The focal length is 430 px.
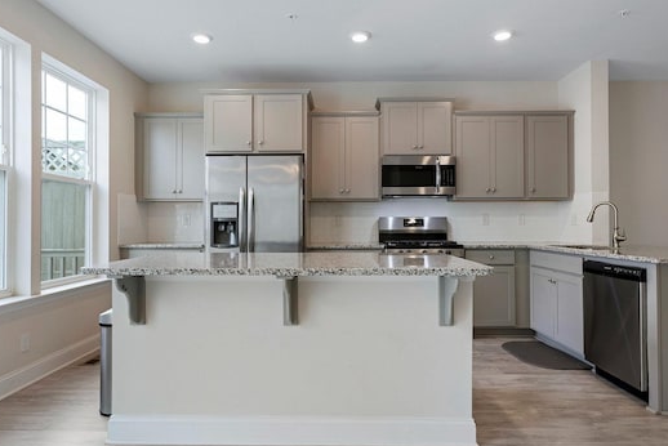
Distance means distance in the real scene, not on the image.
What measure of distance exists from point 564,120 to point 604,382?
2.62 meters

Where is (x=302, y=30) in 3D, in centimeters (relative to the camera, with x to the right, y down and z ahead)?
(-25, -154, 339)

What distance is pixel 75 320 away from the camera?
3.42m

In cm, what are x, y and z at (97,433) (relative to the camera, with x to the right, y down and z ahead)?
(-122, 108, 224)

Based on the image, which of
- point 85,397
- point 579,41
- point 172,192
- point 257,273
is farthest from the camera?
point 172,192

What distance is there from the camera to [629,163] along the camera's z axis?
4657mm

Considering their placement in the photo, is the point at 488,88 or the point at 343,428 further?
the point at 488,88

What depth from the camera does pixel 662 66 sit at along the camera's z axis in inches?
165

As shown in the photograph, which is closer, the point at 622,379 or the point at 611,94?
the point at 622,379

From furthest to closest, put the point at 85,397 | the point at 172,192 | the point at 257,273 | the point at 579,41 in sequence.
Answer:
the point at 172,192 > the point at 579,41 > the point at 85,397 > the point at 257,273

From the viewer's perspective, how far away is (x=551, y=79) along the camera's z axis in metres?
4.62

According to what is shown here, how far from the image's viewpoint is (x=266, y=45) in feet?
12.1

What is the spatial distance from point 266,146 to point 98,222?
170cm

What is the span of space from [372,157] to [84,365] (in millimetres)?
3136

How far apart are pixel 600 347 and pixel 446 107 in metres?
2.58

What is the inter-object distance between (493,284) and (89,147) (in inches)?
158

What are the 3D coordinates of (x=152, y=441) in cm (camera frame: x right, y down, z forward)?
(-89, 107, 213)

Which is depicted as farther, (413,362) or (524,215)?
(524,215)

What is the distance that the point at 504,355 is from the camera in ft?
12.0

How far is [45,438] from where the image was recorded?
2.18m

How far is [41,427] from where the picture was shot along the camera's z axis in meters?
2.30

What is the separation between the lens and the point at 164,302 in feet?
7.11

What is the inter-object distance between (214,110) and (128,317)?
2590 millimetres
